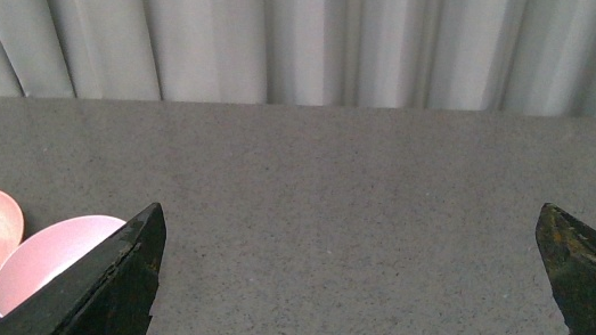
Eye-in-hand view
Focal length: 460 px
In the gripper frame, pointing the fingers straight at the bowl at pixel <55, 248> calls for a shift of 25.2 centimeters left and 26.5 centimeters down.
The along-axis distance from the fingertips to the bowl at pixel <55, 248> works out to 23.6 centimeters.
